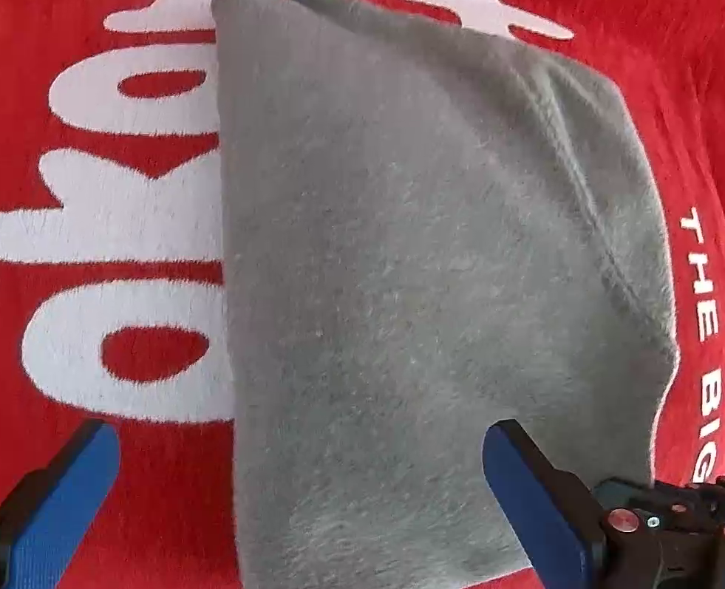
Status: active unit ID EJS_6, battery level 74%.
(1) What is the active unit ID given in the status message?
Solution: The active unit ID is EJS_6.
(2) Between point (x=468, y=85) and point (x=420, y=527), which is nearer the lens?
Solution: point (x=420, y=527)
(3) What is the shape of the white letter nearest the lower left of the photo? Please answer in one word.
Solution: Oval
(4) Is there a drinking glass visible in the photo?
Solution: No, there is not.
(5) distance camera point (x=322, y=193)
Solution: 7.4 inches
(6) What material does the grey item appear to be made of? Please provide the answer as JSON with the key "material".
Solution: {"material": "fabric"}
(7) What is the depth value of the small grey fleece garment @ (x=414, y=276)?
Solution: 7.4 inches
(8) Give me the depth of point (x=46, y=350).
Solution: 6.5 inches
